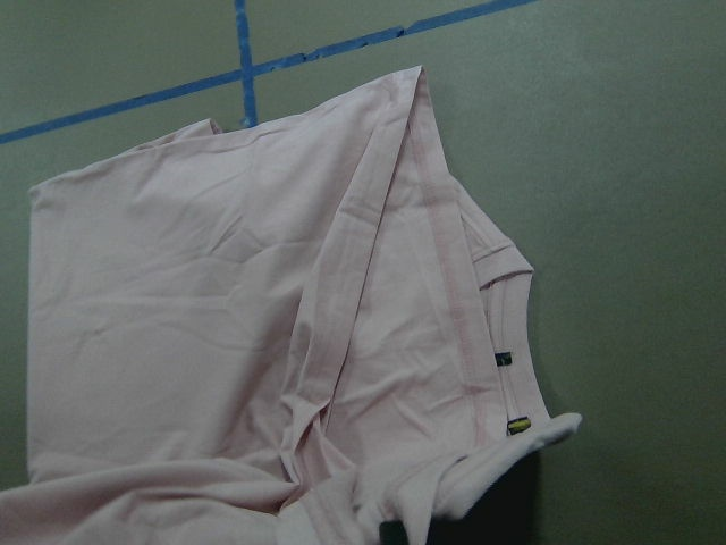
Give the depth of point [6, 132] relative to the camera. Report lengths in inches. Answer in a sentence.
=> Point [6, 132] is at a depth of 17.9 in.
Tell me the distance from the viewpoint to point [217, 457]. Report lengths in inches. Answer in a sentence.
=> Relative to the camera, point [217, 457] sits at a depth of 13.4 in.
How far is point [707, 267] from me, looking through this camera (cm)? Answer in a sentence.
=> Point [707, 267] appears at a camera distance of 31.6 cm.
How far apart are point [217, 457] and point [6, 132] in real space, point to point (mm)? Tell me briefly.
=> Straight-line distance, point [217, 457] to point [6, 132]: 343 mm.
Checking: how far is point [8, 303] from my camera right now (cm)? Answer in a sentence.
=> The range from the camera to point [8, 303] is 40.7 cm.
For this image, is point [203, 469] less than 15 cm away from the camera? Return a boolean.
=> False
